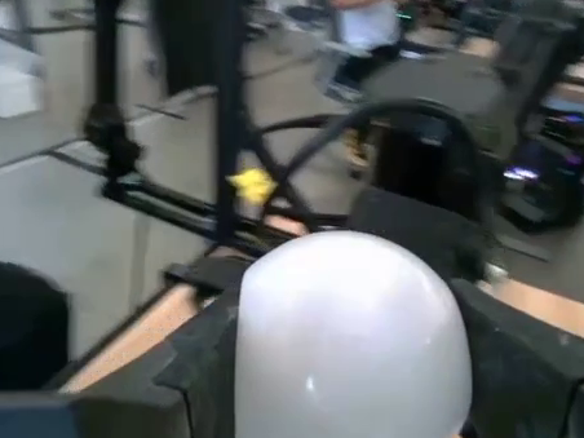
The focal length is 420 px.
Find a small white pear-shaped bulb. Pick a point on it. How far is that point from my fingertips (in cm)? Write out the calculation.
Where the fingertips would meet: pixel (347, 307), depth ≈ 10.9 cm
Small white pear-shaped bulb: pixel (354, 362), depth ≈ 8.4 cm
Forward = object depth − fingertip depth = 8.4 − 10.9 = -2.5 cm
Right of the fingertips ≈ -0.1 cm
Down from the fingertips ≈ 0.7 cm
Distance = √(forward² + right² + down²) = √((-2.5)² + (-0.1)² + 0.7²) = 2.6 cm
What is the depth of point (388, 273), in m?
0.093
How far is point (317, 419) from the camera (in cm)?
8.5
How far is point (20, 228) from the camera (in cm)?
176.3
